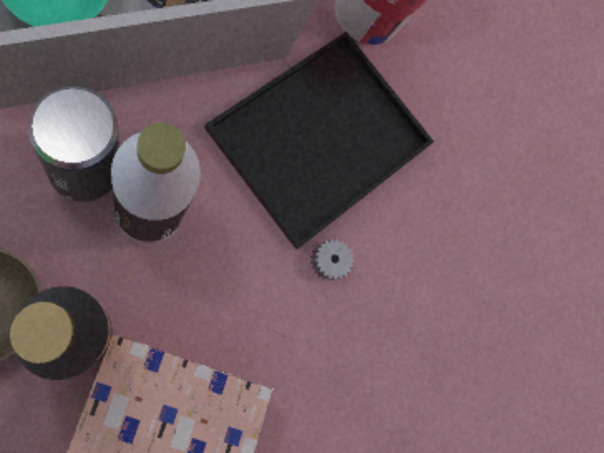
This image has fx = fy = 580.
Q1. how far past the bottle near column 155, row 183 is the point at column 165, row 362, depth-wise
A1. about 8.9 cm

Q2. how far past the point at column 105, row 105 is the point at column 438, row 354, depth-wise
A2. about 17.7 cm

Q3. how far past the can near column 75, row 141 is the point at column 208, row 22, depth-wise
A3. about 6.6 cm

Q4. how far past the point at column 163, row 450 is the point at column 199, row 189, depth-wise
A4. about 10.7 cm

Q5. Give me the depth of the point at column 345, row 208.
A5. about 58.5 cm

